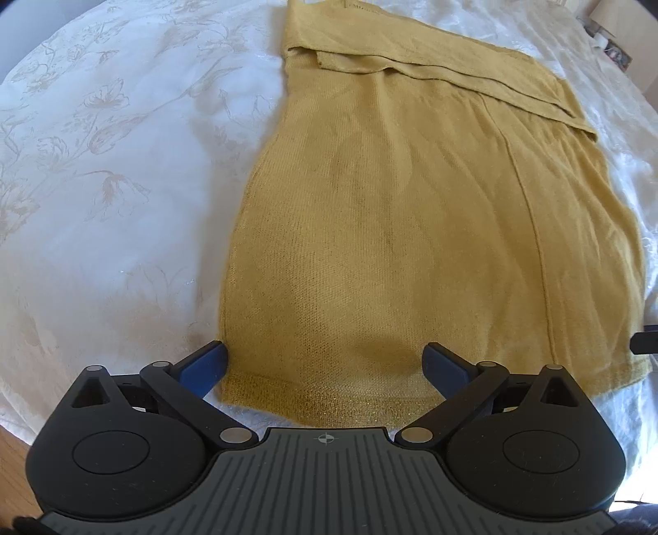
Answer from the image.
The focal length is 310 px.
distance camera to the surface at (454, 232): 18 centimeters
farther item, the surface at (344, 156) vs the surface at (361, 435): the surface at (344, 156)
further back: the surface at (213, 142) or the surface at (246, 270): the surface at (213, 142)
the surface at (159, 110) camera depth: 20 centimeters
the surface at (117, 126) z distance from camera: 19 centimeters
